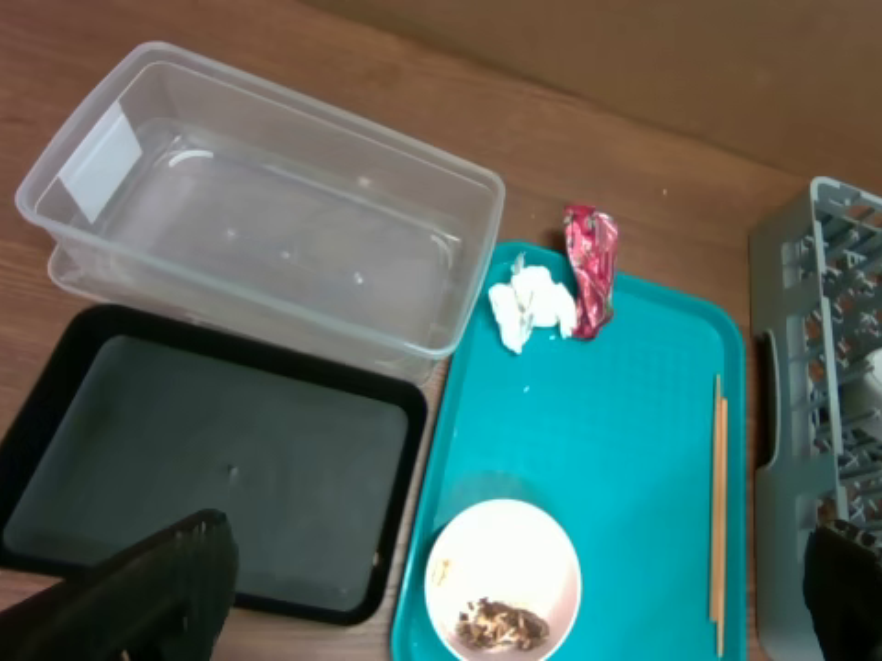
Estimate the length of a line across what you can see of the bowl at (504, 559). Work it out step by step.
Actual span ≈ 12.2 cm
Edge pixels: (425, 580), (581, 580)
Span in the image = 581 - 425 = 156 px
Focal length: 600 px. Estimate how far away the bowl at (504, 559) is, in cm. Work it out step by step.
Distance from the camera = focal length * actual span / span in the image = 600 * 12.2 / 156 = 46.9 cm
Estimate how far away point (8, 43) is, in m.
0.536
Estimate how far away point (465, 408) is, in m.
0.536
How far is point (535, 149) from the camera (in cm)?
68.4
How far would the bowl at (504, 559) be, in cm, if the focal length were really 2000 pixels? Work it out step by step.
Distance from the camera = focal length * actual span / span in the image = 2000 * 12.2 / 156 = 156.4 cm
